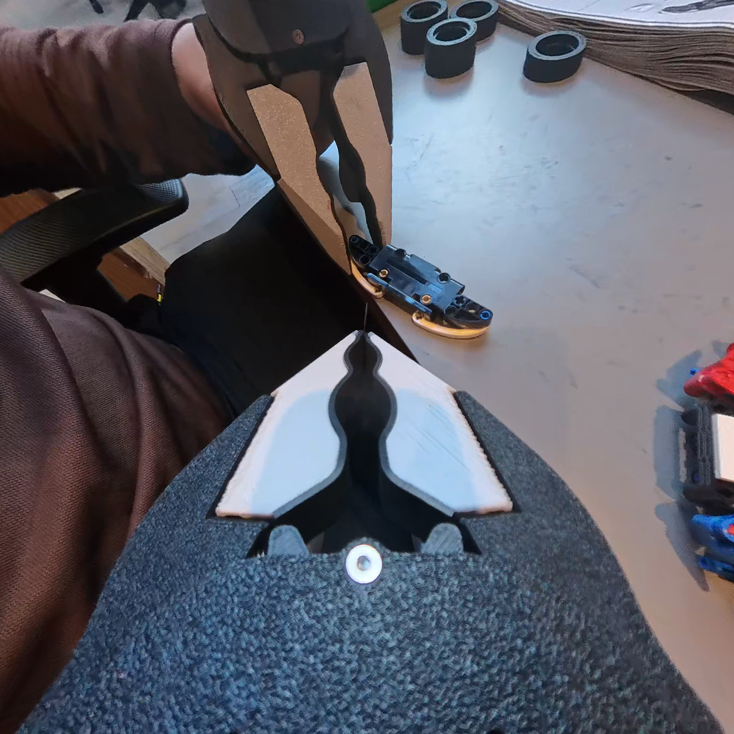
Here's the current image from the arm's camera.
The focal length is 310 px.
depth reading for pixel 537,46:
10 inches
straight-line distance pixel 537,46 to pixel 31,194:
32 inches
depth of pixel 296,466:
3 inches
